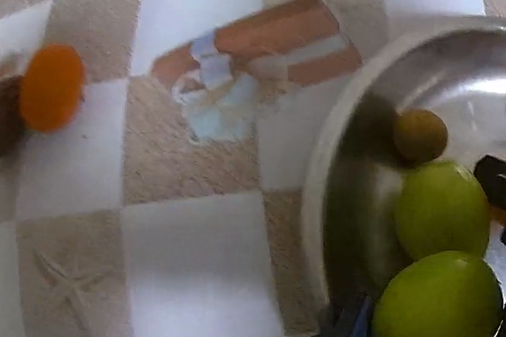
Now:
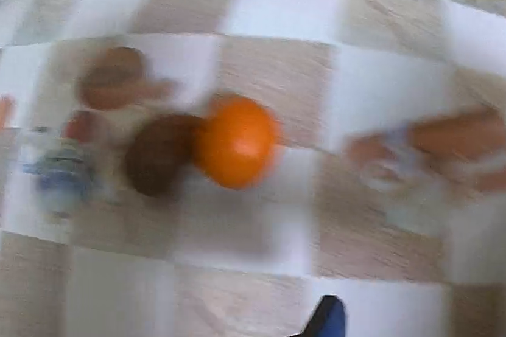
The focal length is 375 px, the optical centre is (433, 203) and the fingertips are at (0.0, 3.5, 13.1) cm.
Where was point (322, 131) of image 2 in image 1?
[132, 59]
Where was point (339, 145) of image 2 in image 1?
[147, 67]
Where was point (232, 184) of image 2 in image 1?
[46, 129]
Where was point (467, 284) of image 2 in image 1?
[283, 188]
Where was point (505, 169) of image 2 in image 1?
[328, 56]
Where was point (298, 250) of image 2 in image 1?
[110, 182]
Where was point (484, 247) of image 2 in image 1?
[303, 144]
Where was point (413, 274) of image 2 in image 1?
[222, 185]
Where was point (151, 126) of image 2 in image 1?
out of view
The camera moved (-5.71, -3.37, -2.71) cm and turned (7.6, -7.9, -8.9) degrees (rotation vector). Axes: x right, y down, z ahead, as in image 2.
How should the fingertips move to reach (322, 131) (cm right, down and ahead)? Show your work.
Match in image 1: (132, 59)
Lens distortion: too large to triangulate
Depth by eye: about 17.6 cm
Right of the camera: about -5.4 cm
Down from the camera: about -3.5 cm
Offset = (right, down, depth) - fingertips = (-5.4, -3.5, 17.6) - (0.0, 3.5, 13.1) = (-5.4, -7.0, 4.5) cm
Between the fingers? no
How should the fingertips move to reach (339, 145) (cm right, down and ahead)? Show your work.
Match in image 1: (147, 67)
Lens distortion: too large to triangulate
Depth by eye: about 17.8 cm
Right of the camera: about -4.6 cm
Down from the camera: about -2.9 cm
Offset = (right, down, depth) - fingertips = (-4.6, -2.9, 17.8) - (0.0, 3.5, 13.1) = (-4.6, -6.4, 4.7) cm
Between the fingers? no
